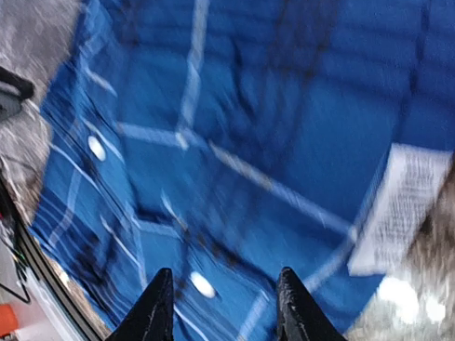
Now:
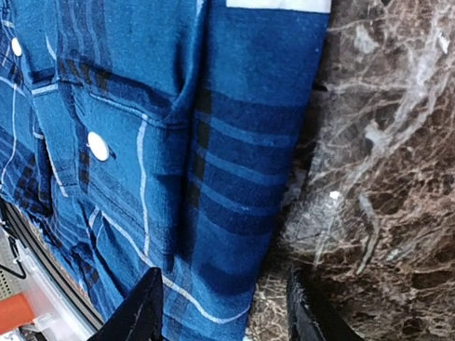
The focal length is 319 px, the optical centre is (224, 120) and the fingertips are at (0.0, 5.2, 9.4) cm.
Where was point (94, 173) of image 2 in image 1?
[191, 297]
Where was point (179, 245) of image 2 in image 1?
out of view
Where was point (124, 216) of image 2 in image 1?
[215, 330]
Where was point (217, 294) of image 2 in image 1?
out of view
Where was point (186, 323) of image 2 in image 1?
out of view
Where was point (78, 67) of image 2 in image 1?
[207, 242]
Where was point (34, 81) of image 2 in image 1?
[139, 215]
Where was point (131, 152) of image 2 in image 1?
[241, 305]
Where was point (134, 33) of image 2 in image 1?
[273, 254]
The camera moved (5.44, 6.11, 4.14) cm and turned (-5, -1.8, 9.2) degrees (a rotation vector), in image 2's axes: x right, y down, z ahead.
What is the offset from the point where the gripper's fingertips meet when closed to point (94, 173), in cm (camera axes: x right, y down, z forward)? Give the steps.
In image 1: (191, 297)
Lens distortion: large, but it mostly cancels out here
With the camera's turn undone = (191, 297) rotated by (5, 1.8, -9.2) degrees = (228, 264)
Disparity in x = 228 - 94 = 134 px
Pixels from centre = 228 - 224 = 4 px
Depth = (focal length × move right - pixels from centre × move ahead) / disparity = (319 × 5.44 - 4 × 4.14) / 134 = (1735.36 - 16.56) / 134 = 1718.8 / 134 = 12.8 cm
Right of the camera ≈ -5.6 cm
Down from the camera ≈ 2.3 cm
From the fingertips = (right, down, depth) - fingertips = (-5.6, 2.3, 12.8) - (0.0, 5.2, 9.4) = (-5.6, -2.9, 3.4) cm
Would the fingertips close on that exact spot? no
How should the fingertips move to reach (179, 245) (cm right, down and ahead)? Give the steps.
In image 1: out of view, so can't triangulate
Depth ≈ 10.3 cm
Right of the camera ≈ -1.5 cm
Down from the camera ≈ 4.3 cm
From the fingertips = (right, down, depth) - fingertips = (-1.5, 4.3, 10.3) - (0.0, 5.2, 9.4) = (-1.5, -0.9, 0.9) cm
Would the fingertips close on that exact spot? maybe
